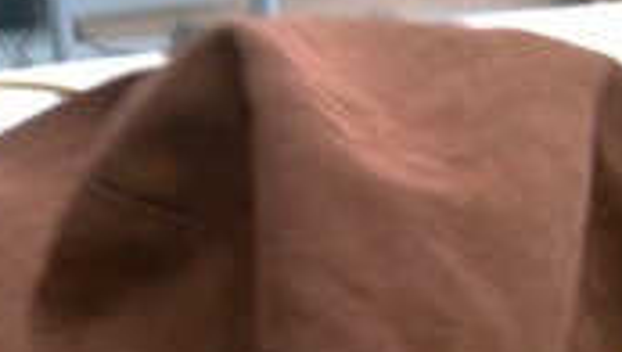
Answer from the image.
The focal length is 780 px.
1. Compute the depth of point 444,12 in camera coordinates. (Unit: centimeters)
Looks like 321.4 cm.
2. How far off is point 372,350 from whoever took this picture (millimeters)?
Point 372,350 sits about 106 mm away.
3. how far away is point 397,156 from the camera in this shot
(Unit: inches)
I'd say 5.2 in.
